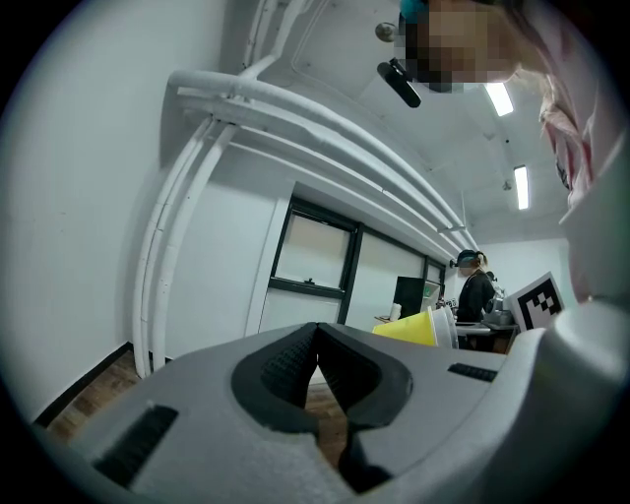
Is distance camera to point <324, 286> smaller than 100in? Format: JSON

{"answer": true}

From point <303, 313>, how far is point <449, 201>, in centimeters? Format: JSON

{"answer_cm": 350.6}

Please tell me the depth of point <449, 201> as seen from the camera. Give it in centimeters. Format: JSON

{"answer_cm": 240.4}

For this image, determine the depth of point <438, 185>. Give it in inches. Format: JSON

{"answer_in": 87.2}

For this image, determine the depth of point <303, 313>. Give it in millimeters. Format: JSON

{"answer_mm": 1487}

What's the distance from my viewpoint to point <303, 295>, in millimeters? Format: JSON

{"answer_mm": 1496}

